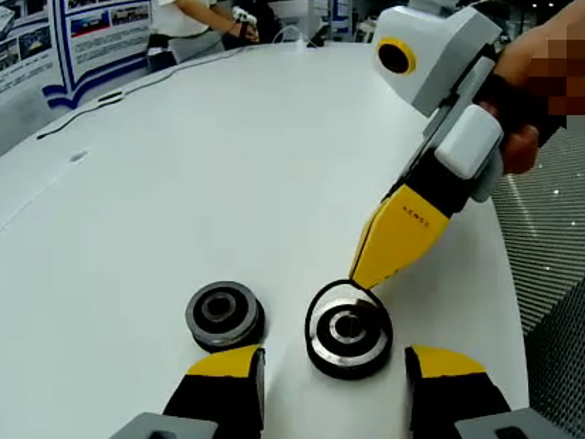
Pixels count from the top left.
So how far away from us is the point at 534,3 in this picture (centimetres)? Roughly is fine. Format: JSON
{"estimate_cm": 279}
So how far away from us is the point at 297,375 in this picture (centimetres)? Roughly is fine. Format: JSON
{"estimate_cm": 14}
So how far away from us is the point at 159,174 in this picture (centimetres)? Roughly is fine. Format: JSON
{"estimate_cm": 33}
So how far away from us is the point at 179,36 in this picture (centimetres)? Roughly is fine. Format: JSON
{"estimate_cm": 129}
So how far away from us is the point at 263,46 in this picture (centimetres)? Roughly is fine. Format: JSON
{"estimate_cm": 151}
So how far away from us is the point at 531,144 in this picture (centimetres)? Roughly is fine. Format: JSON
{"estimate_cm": 14}
